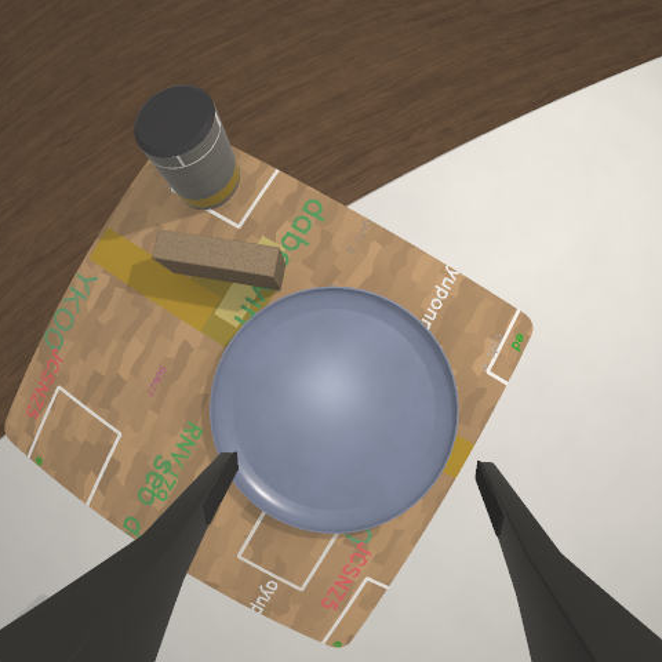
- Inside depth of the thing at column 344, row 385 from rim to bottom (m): 0.014
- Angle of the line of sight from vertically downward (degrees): 6
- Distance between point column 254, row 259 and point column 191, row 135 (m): 0.110
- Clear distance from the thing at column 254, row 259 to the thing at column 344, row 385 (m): 0.010
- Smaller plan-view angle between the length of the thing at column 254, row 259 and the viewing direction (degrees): 84
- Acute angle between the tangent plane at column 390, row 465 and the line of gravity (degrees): 90
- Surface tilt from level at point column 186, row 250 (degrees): 0
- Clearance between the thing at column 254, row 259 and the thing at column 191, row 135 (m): 0.040
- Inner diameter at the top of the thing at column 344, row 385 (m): 0.216
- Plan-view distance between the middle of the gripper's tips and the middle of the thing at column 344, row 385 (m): 0.006
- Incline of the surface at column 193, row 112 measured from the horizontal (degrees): 0
